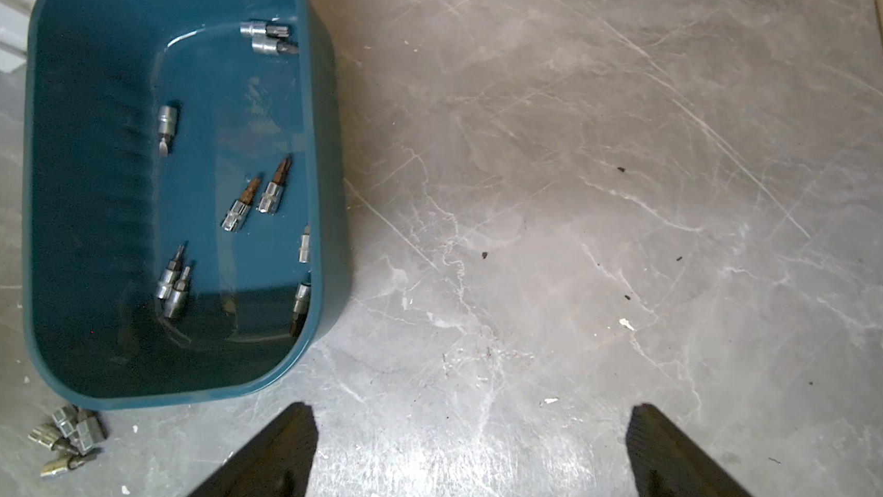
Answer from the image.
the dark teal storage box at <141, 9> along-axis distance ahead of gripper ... 8.0 inches.
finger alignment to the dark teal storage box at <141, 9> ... Left by 8.6 inches; up by 4.0 inches.
